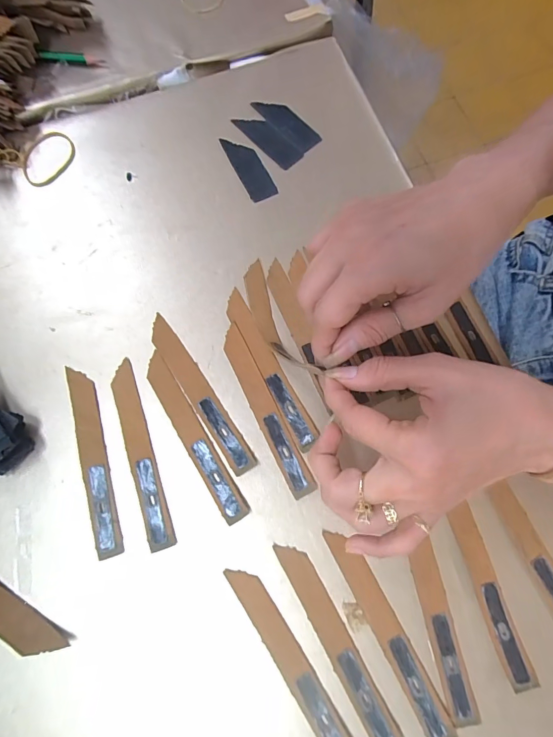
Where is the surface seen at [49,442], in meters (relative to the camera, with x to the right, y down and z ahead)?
(-0.153, 0.050, 0.265)

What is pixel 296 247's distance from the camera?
305mm

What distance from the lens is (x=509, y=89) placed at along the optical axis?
1.291 m

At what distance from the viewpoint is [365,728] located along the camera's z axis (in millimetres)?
226

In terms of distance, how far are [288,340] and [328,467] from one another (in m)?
0.108

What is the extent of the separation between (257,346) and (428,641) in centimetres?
21.3

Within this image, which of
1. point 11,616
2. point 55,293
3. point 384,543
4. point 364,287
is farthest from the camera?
point 55,293

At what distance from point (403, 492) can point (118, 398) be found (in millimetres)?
193

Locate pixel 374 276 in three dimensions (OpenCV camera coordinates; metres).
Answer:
(0.047, -0.044, 0.189)

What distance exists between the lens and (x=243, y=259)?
30.1 centimetres

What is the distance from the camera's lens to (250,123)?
1.090ft

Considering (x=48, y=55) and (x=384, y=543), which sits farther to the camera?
(x=48, y=55)

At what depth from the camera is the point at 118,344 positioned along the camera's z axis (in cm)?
28.2

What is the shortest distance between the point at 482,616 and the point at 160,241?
13.24 inches

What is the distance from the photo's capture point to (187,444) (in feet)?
0.869

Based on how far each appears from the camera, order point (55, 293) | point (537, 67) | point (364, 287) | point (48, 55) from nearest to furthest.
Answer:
1. point (364, 287)
2. point (55, 293)
3. point (48, 55)
4. point (537, 67)

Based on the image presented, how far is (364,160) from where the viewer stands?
324 mm

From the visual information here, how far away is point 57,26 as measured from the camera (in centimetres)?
34.1

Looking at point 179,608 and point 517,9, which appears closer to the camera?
point 179,608

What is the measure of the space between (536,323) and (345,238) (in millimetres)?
247

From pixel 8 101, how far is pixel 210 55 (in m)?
0.171

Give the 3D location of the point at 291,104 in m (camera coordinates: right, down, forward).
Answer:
(0.013, -0.226, 0.336)

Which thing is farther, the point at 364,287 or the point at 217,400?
the point at 217,400
